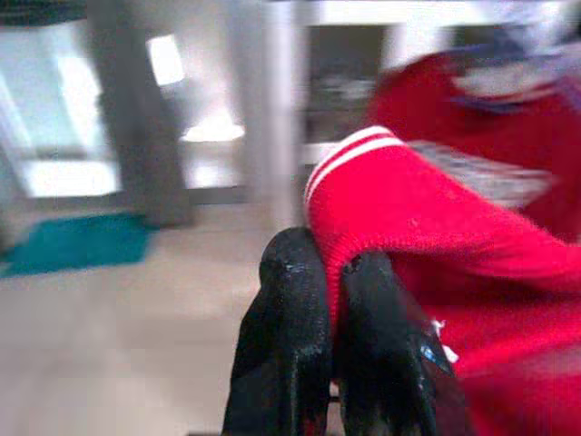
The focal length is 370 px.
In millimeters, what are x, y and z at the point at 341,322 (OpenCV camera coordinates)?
(8, 19, 68)

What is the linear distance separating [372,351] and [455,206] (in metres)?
0.04

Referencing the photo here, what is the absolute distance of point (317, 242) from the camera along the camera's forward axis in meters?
0.07

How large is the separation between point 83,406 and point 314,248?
1.07 meters

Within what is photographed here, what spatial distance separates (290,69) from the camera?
36.33 inches

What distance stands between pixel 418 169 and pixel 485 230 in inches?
0.73

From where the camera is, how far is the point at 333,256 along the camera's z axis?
73mm

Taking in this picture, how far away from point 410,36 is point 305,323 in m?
1.01

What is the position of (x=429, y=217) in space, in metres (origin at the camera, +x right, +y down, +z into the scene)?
(0.028, 0.000, 0.078)

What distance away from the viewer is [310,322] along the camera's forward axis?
61 millimetres

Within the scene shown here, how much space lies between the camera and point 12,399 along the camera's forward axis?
0.90 meters

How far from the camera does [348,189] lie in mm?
81

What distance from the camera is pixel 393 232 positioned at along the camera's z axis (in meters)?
0.08

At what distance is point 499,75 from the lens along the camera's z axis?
1.813ft

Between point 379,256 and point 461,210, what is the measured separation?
0.069ft

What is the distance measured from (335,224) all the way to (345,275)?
0.039 ft

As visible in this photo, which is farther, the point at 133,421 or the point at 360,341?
the point at 133,421

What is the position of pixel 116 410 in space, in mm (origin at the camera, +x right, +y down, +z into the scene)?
(-433, 459, 887)

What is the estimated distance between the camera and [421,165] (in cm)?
8.1

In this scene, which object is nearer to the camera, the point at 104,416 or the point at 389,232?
the point at 389,232

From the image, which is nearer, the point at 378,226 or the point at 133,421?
the point at 378,226
